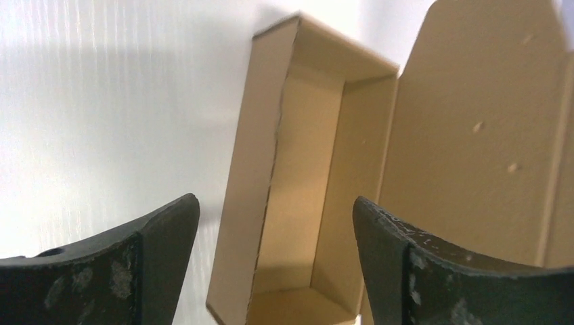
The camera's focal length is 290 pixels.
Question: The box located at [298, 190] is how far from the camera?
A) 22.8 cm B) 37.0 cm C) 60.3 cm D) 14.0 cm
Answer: A) 22.8 cm

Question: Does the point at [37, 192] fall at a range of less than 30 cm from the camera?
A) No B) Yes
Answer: B) Yes

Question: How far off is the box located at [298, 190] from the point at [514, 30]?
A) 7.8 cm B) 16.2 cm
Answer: B) 16.2 cm

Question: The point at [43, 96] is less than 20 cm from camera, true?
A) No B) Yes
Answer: B) Yes

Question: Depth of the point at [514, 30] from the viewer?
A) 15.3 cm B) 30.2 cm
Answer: A) 15.3 cm

